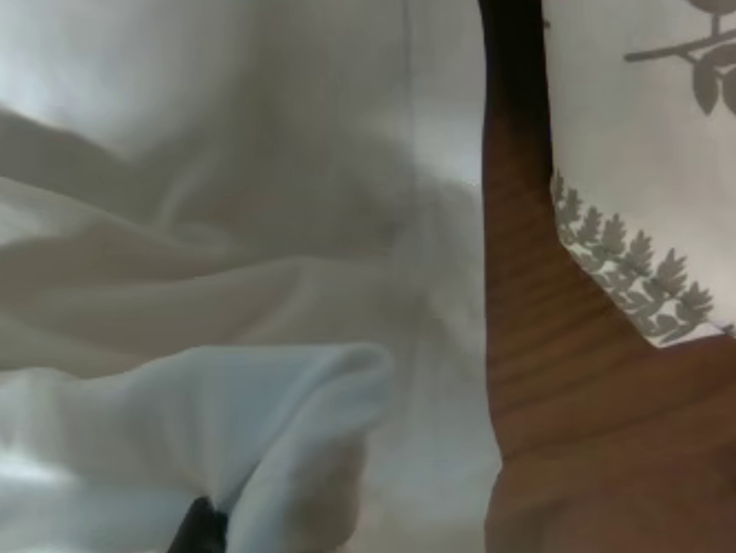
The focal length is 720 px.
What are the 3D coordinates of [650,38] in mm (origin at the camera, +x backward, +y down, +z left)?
(-166, -51, -59)

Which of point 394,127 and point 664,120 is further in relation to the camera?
point 394,127

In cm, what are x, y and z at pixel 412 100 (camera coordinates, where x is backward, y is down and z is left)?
(-20.1, -4.8, -1.1)

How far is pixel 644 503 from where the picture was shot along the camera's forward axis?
23.1 centimetres

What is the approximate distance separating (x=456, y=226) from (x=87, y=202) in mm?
106

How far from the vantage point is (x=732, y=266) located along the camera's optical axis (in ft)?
0.609

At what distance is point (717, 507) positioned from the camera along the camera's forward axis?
0.765ft

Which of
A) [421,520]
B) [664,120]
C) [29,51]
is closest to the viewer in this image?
[664,120]

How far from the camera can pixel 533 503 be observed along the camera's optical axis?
22.7 cm

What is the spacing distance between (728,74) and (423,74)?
7.1 centimetres

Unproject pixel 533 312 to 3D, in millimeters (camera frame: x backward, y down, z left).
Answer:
(-220, 11, -47)

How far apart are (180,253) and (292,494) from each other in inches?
4.89

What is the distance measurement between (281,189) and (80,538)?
123 mm

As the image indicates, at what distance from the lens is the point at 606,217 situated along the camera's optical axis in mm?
185

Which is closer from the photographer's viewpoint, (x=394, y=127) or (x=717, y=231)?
(x=717, y=231)

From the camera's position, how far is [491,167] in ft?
0.701

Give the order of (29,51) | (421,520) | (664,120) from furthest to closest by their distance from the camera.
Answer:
1. (421,520)
2. (29,51)
3. (664,120)

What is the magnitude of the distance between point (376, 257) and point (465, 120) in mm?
44

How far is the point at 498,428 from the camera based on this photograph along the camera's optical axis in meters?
0.223

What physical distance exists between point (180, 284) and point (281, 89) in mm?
63

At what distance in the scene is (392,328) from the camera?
206mm

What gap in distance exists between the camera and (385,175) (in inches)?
8.02

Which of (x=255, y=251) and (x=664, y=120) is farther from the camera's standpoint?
(x=255, y=251)
